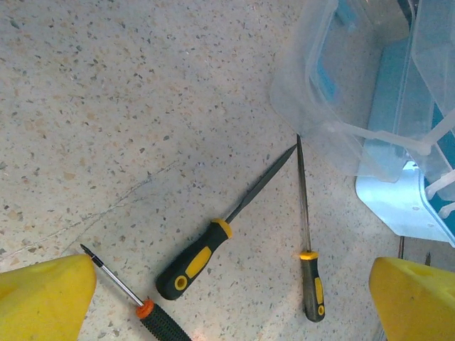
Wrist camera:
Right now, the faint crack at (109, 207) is 9.4 centimetres from the gripper tips.
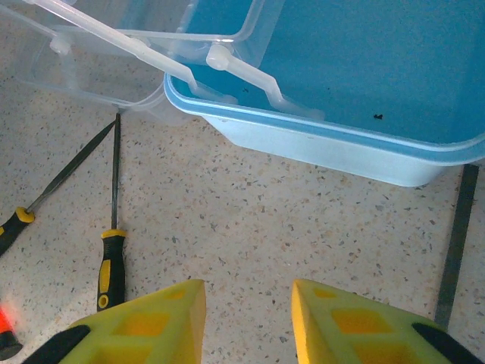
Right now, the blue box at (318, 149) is 8.5 centimetres from the gripper tips.
